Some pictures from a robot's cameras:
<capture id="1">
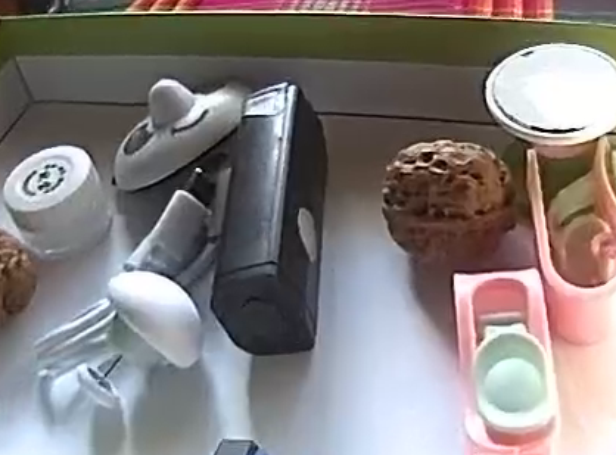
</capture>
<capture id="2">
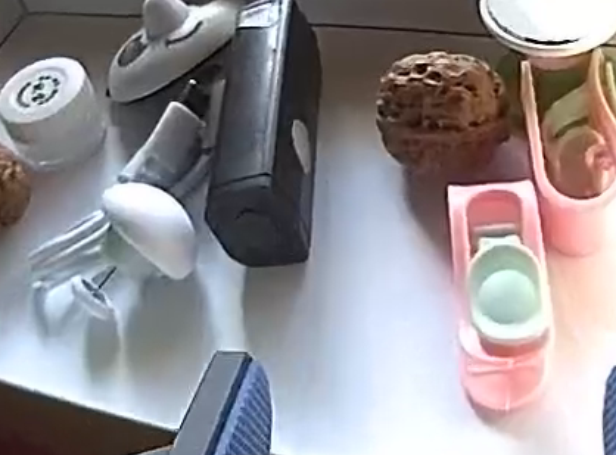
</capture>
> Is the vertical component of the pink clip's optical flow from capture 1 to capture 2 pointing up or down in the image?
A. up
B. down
A. up
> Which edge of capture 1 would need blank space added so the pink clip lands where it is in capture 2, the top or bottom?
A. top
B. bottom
B. bottom
